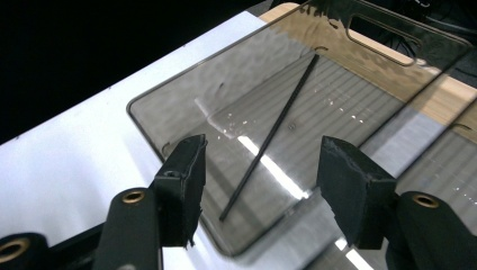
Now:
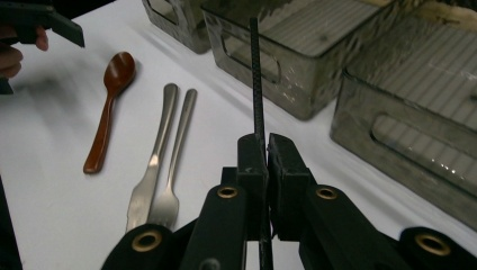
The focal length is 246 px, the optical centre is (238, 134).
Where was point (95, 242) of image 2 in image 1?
out of view
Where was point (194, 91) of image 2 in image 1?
out of view
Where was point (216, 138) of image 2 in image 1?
out of view
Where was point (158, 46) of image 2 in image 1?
hidden
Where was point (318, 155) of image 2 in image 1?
out of view
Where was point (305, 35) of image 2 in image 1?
hidden
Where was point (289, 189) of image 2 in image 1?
on the gripper
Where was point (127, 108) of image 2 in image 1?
out of view
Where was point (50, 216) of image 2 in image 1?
out of view
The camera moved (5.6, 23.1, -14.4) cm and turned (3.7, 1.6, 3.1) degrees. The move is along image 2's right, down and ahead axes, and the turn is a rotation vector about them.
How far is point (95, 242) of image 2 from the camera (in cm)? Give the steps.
Match in image 1: out of view, so can't triangulate
Depth by eye: about 20.0 cm
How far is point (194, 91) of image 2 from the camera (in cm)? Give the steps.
Match in image 1: out of view, so can't triangulate
Depth by eye: about 28.8 cm
